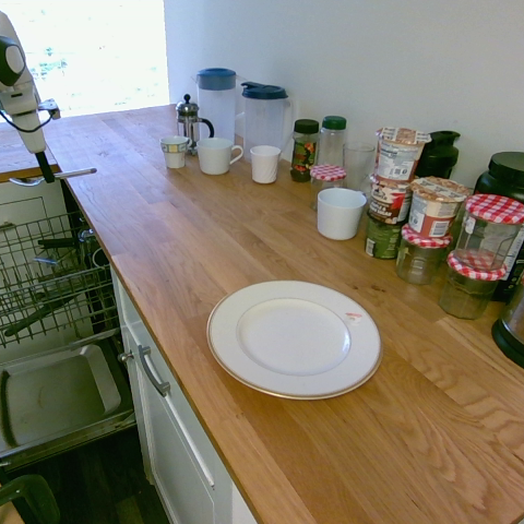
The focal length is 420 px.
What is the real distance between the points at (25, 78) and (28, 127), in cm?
10.5
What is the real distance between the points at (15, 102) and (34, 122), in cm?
4.8
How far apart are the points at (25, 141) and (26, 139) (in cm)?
0.5
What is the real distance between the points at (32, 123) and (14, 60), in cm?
11.6
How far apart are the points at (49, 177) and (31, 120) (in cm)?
17.2
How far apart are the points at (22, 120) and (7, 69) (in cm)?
10.3
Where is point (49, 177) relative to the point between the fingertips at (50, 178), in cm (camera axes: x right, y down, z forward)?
0.3, 0.0, -1.3
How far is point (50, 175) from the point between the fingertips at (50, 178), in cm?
1.7
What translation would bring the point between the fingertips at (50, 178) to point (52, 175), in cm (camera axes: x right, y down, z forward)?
1.0, -0.5, -1.2
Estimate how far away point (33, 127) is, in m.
0.837
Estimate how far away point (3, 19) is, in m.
0.787
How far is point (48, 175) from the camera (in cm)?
97.6
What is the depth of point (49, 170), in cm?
97.1
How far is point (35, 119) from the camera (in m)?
0.835
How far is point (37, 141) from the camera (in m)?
0.850
